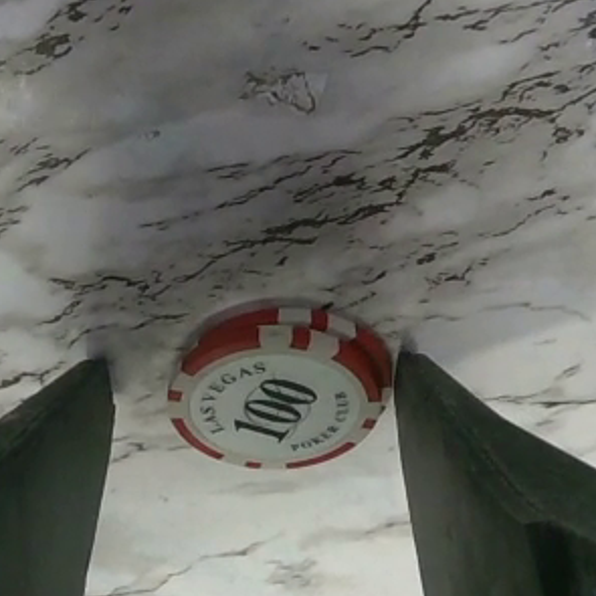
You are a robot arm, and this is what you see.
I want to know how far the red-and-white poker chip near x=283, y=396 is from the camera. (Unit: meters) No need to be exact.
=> 0.14 meters
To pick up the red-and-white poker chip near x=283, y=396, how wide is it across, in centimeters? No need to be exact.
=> 4 centimeters
